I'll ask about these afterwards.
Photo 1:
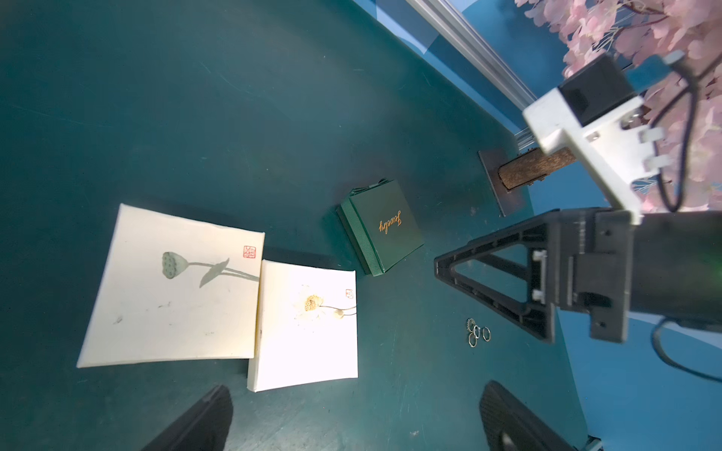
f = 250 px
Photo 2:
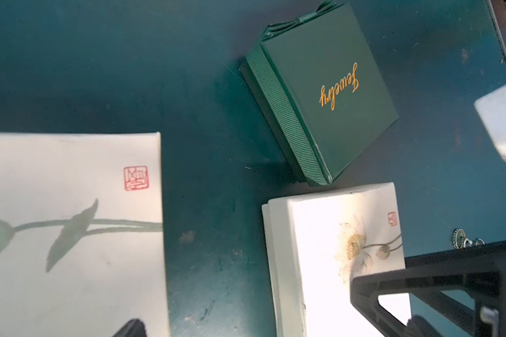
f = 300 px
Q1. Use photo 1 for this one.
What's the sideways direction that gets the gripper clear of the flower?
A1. right

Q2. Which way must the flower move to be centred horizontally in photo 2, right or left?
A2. left

